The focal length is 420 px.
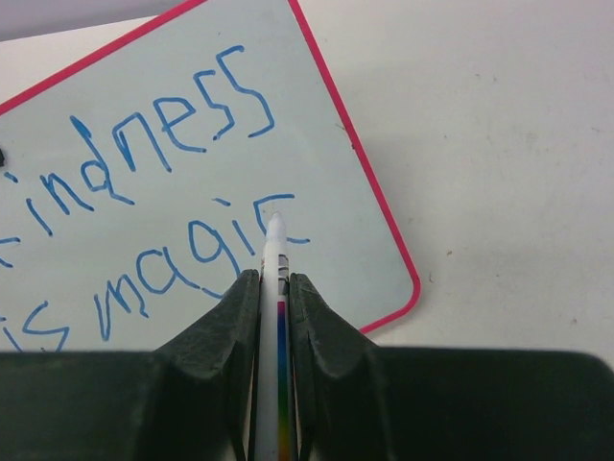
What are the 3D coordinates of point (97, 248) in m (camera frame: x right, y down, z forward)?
(-0.159, 0.014, 0.306)

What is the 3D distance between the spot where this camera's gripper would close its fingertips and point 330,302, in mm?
187

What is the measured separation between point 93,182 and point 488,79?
394mm

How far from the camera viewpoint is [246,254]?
1.050ft

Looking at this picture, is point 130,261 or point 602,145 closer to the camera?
point 130,261

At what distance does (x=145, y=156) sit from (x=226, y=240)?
0.282 feet

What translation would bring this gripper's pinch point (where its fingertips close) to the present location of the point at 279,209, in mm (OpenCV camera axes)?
(-9, -34, 168)

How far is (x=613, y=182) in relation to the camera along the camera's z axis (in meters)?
0.376

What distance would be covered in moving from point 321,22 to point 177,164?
1.085ft

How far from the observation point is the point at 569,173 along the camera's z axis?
1.270ft

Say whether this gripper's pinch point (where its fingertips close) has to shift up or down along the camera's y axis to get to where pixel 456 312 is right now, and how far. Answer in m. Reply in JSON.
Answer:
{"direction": "down", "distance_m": 0.052}

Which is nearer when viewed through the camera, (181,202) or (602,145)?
(181,202)

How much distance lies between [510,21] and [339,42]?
18.8cm

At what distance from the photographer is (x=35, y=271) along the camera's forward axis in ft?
0.998

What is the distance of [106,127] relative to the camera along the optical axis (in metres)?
0.284

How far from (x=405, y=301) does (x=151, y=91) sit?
247mm

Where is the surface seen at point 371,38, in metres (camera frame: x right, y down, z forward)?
(0.076, -0.227, 0.496)

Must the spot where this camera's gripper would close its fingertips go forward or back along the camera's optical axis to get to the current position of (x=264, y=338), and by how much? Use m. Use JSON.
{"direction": "back", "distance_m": 0.037}

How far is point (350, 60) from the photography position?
1.611ft

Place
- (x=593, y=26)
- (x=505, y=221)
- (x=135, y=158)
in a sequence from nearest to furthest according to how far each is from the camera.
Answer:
(x=135, y=158)
(x=505, y=221)
(x=593, y=26)

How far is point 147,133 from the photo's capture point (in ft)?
0.949

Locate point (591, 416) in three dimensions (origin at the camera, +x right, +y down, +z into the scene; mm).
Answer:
(21, 13, 31)

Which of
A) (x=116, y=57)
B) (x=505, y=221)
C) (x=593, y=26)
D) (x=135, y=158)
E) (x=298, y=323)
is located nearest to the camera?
(x=298, y=323)

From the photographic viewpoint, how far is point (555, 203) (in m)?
0.380

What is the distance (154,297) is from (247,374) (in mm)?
254

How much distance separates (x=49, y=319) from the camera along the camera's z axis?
1.029 ft

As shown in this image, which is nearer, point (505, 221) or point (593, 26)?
point (505, 221)
